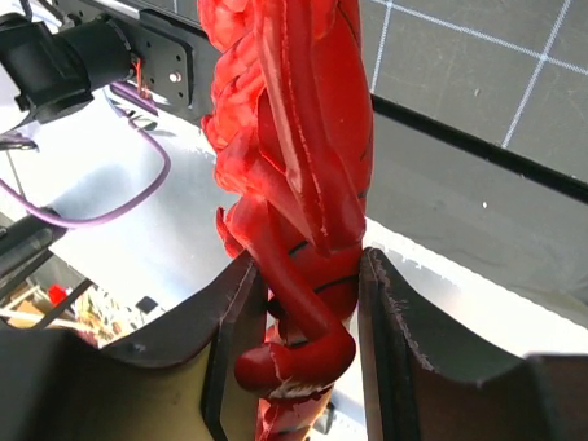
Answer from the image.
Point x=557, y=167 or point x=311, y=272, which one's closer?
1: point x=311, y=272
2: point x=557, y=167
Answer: 1
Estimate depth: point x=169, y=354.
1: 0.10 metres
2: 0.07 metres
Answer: 2
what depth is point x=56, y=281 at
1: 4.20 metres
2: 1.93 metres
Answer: 1
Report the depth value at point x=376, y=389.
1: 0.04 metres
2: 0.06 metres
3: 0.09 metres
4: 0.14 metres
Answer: 3
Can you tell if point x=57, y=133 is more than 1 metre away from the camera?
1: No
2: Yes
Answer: 1
